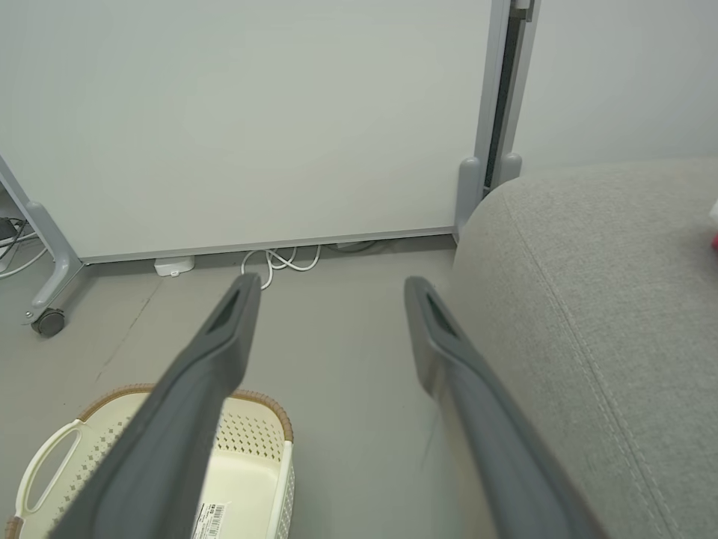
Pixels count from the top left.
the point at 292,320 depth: 0.76 metres
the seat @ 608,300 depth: 0.28 metres
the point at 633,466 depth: 0.21 metres
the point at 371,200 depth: 0.79 metres
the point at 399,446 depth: 0.55 metres
